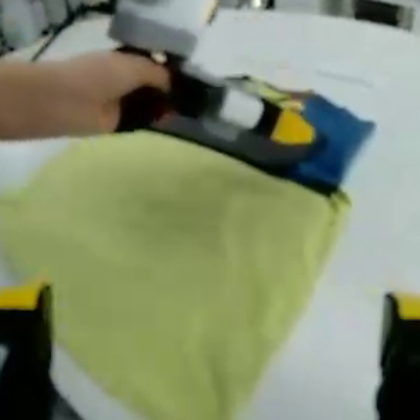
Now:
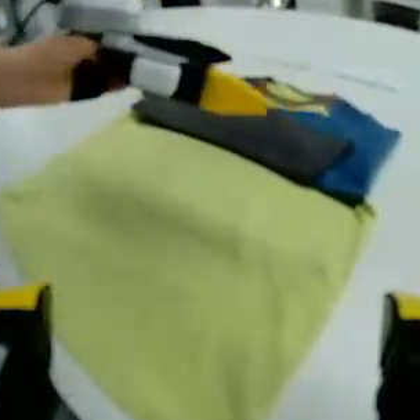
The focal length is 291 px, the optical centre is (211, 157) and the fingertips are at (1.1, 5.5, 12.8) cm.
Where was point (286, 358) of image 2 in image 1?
[266, 344]
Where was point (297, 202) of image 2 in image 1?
[274, 193]
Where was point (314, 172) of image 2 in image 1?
[290, 164]
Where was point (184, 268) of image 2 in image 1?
[172, 263]
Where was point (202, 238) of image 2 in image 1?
[187, 233]
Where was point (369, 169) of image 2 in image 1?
[343, 159]
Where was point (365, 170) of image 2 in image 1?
[339, 161]
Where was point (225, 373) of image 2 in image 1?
[210, 361]
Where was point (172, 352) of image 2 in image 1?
[161, 344]
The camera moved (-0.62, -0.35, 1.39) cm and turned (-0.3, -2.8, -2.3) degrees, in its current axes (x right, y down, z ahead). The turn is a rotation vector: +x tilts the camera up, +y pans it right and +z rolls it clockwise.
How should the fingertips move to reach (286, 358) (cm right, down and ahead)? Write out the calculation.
Same point in image 1: (266, 344)
Lens distortion: too large to triangulate
Estimated depth: about 14.6 cm
Right of the camera: about 4.7 cm
Down from the camera: about 12.6 cm
Offset = (right, down, depth) - fingertips = (4.7, 12.6, 14.6) - (1.1, 5.5, 12.8) = (3.6, 7.1, 1.8) cm
Between the fingers? no
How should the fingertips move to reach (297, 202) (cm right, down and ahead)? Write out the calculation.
Same point in image 1: (274, 193)
Lens distortion: too large to triangulate
Estimated depth: about 25.3 cm
Right of the camera: about 7.8 cm
Down from the camera: about 4.1 cm
Offset = (right, down, depth) - fingertips = (7.8, 4.1, 25.3) - (1.1, 5.5, 12.8) = (6.7, -1.4, 12.5) cm
Between the fingers? no
